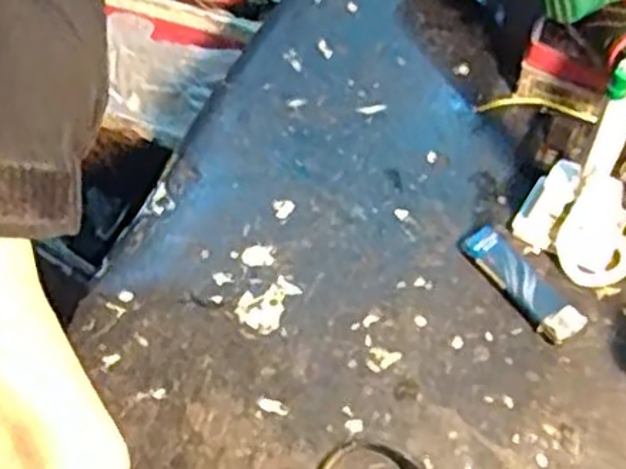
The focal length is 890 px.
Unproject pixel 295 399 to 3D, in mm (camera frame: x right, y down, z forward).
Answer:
(-9, 91, 487)

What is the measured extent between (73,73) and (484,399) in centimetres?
28.0

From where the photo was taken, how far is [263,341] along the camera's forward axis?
1.664ft

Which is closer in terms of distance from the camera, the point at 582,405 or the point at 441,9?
the point at 582,405

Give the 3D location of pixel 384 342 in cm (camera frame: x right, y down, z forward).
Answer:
(4.1, 6.2, 50.2)

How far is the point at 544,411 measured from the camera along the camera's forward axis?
481 millimetres

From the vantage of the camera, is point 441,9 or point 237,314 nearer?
point 237,314

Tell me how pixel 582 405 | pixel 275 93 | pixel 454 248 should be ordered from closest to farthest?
pixel 582 405, pixel 454 248, pixel 275 93

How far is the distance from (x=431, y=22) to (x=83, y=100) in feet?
1.20

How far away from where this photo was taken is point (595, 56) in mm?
547

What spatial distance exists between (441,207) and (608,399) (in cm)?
15.2

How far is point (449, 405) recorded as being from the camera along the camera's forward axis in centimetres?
48.2

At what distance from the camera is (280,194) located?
560mm

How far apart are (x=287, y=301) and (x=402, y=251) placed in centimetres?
7.5

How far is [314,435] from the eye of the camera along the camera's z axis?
0.48 meters

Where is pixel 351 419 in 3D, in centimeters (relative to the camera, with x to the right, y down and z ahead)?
(2.1, 10.1, 47.8)

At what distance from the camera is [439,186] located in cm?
56.0

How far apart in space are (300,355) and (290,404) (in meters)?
0.03

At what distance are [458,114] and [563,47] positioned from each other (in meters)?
0.08

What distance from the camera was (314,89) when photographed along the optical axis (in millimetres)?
603

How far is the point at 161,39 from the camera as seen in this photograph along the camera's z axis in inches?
29.78

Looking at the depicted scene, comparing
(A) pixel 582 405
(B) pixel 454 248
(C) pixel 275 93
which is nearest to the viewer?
(A) pixel 582 405
